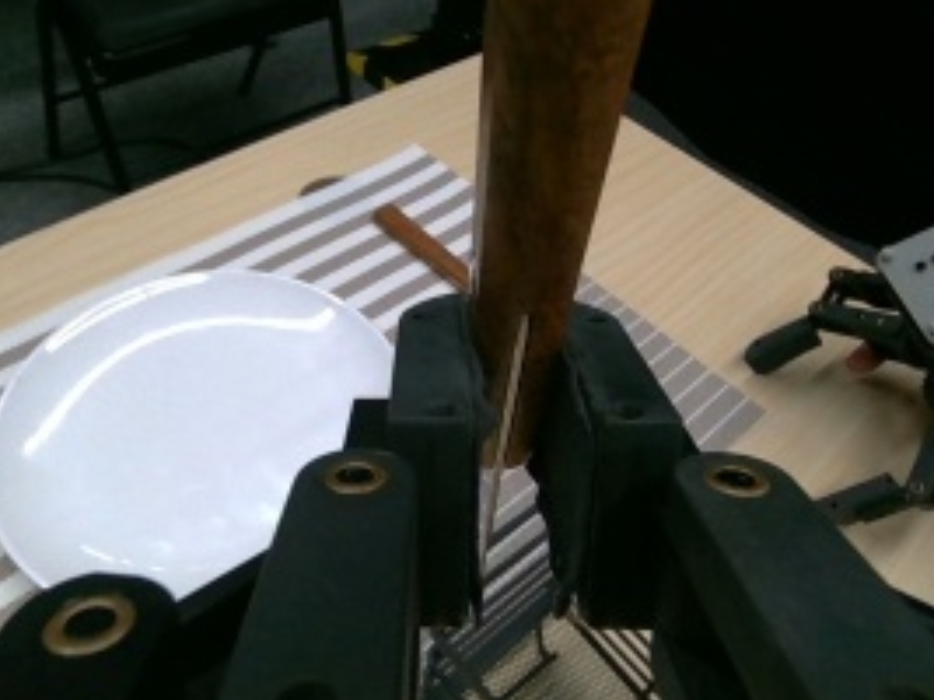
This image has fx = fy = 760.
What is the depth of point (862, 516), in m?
0.353
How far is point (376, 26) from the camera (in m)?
1.872
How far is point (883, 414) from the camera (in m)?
0.422
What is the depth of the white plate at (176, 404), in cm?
37.3
